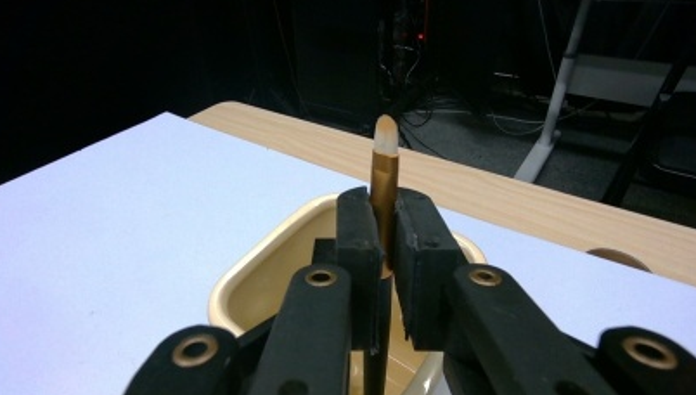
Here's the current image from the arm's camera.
The range from the camera to the thin gold pen at column 383, row 174 is 4 inches.
The range from the camera to point column 296, row 71 is 61 inches.
The range from the camera to point column 599, row 302 is 9 inches.
The range from the camera to point column 409, row 373 is 8 inches.
The range from the camera to point column 99, row 239 is 13 inches.
The range from the camera to point column 431, row 253 is 3 inches.
